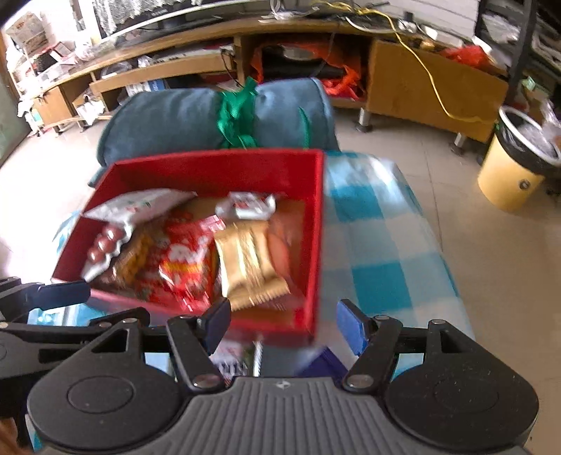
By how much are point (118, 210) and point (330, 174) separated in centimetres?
25.7

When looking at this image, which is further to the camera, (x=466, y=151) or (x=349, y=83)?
(x=466, y=151)

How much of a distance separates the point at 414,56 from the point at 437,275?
62.0 centimetres

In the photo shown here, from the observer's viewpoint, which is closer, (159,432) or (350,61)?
(159,432)

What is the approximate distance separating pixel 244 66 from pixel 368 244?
723 mm

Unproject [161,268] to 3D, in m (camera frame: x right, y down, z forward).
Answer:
(-0.121, 0.025, 0.240)

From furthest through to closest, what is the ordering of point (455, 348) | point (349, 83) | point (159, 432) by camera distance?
point (349, 83) > point (455, 348) > point (159, 432)

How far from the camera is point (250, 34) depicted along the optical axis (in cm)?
58.6

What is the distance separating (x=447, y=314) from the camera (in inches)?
8.74

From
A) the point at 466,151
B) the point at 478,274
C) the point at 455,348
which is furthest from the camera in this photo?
the point at 466,151

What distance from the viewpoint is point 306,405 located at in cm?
4.8

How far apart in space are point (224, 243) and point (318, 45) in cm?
74.3

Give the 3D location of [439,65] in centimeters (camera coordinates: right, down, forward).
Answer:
(42.3, -48.1, 48.9)

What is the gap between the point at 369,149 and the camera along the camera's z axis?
2.609ft

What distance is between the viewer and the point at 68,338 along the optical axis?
0.276ft

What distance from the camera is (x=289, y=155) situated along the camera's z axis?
26.5 cm

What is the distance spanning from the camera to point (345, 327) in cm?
11.7

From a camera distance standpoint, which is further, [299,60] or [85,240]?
[299,60]

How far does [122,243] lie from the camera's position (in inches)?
9.49

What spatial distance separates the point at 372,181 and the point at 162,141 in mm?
287

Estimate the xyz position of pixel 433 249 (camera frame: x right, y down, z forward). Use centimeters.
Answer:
(16.9, 0.7, 26.1)

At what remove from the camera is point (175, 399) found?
0.05 metres

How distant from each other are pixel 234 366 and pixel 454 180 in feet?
2.79
